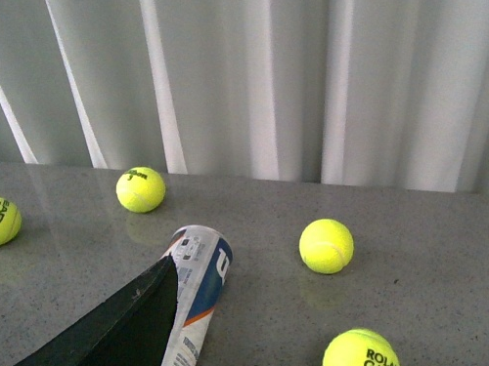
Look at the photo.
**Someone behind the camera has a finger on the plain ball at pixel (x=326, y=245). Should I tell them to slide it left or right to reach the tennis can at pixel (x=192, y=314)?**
left

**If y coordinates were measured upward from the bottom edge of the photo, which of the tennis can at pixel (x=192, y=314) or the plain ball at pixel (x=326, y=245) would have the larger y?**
the plain ball

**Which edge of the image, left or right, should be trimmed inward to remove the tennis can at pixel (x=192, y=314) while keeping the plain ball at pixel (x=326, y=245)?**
left

